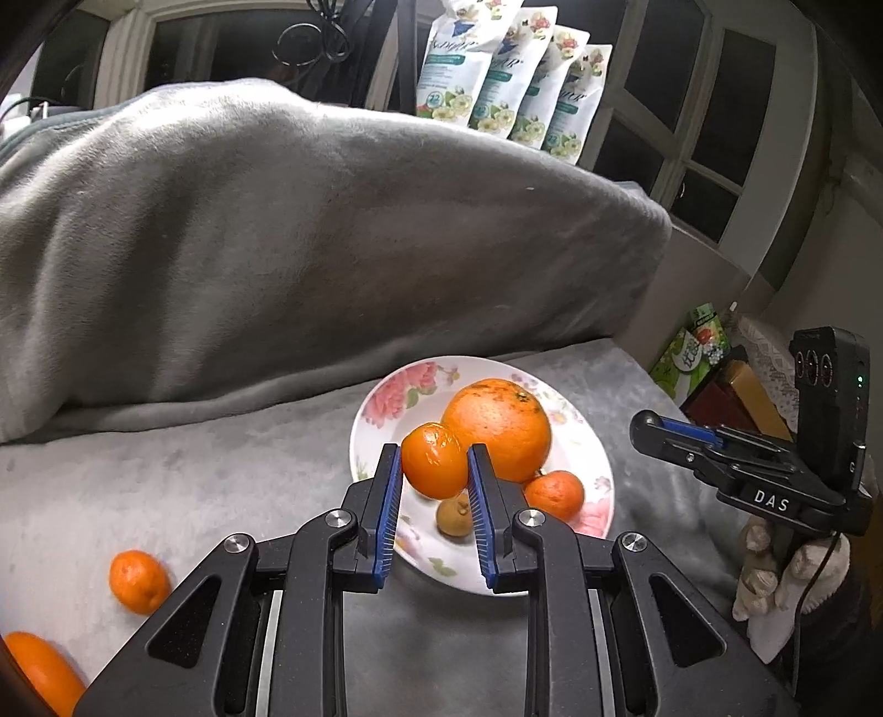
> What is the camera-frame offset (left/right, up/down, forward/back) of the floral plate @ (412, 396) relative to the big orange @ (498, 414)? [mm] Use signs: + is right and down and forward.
[-52, -6, 47]
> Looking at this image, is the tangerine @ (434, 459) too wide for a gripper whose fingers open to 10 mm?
yes
